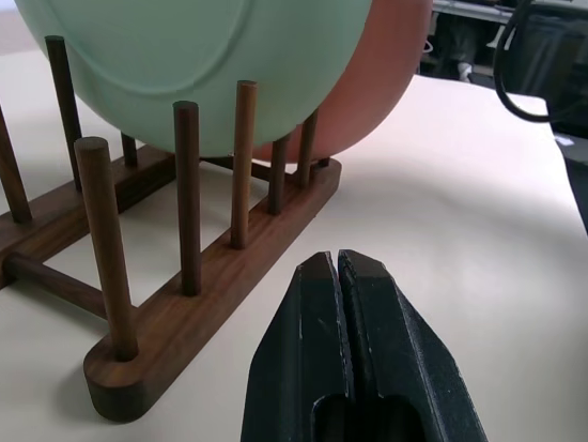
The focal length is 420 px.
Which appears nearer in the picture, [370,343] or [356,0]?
[370,343]

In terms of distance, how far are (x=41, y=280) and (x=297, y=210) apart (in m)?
0.130

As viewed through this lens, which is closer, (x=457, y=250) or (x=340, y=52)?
(x=340, y=52)

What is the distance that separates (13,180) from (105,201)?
125 millimetres

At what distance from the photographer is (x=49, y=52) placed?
198 mm

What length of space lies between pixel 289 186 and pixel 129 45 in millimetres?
112

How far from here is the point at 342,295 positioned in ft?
0.259

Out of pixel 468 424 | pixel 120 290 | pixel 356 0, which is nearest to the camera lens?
pixel 468 424

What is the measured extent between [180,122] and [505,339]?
17.5cm

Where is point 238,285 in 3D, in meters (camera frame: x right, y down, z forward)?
(-0.024, 0.029, 0.185)

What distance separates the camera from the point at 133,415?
0.470 ft

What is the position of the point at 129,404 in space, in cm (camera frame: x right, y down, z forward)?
(-5.5, 6.1, 13.8)

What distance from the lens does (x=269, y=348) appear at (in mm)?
68

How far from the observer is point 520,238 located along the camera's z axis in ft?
0.897

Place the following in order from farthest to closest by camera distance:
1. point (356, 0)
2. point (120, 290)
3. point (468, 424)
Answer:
point (356, 0)
point (120, 290)
point (468, 424)

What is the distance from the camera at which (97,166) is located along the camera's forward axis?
0.334 ft

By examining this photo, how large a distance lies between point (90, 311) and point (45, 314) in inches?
1.10

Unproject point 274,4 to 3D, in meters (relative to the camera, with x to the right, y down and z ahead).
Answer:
(-0.008, -0.084, 0.163)

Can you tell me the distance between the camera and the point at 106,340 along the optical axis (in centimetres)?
14.5

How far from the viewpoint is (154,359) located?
0.142m

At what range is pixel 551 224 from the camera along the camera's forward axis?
29.3 centimetres
